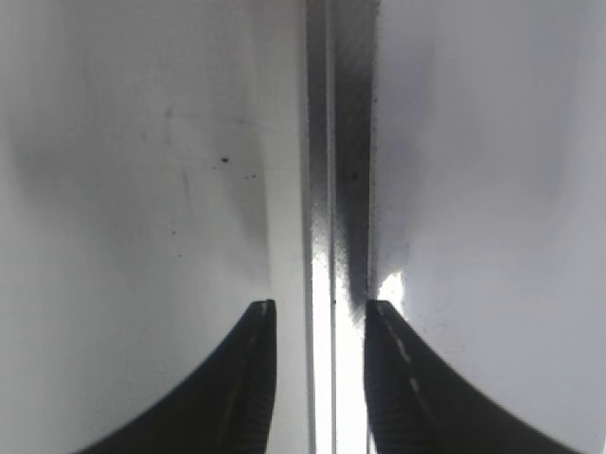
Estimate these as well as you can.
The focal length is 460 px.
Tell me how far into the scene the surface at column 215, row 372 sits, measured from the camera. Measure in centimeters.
8.5 cm
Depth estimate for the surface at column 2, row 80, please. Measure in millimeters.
116 mm
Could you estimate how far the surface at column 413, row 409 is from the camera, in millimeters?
73 mm
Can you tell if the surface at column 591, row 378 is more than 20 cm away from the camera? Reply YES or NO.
NO
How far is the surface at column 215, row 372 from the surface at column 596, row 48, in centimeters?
10.8 cm
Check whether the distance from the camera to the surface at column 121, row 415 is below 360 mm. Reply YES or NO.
YES
